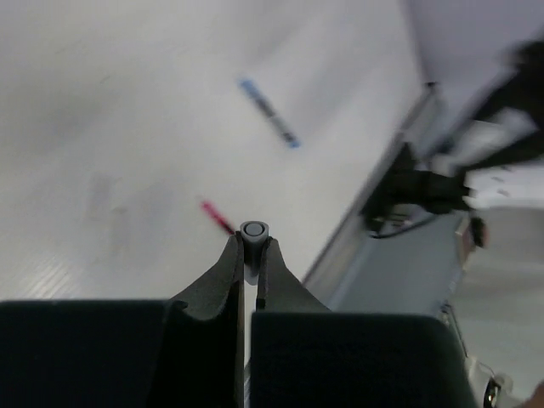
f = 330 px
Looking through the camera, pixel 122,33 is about 28.1cm away.
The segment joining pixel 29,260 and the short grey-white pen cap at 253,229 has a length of 21.7cm.
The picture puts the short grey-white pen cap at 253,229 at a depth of 14.0cm.
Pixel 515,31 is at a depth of 59.1cm.
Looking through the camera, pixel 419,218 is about 70.2cm away.
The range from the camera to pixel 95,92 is 27.2cm.
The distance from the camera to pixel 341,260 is 53.6cm.
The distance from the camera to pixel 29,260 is 25.6cm.
